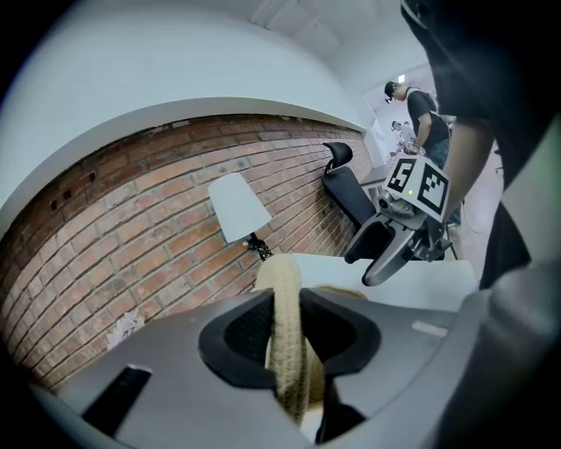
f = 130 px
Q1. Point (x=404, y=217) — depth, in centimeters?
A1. 15.1 centimeters

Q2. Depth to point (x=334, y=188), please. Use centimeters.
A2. 72.3 centimeters

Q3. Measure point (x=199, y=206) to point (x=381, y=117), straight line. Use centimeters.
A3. 414.7 centimeters

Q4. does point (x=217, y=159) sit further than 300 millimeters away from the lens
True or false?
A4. true

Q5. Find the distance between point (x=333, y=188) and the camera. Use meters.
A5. 0.717 meters

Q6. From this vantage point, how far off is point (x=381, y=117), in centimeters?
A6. 224.6 centimeters

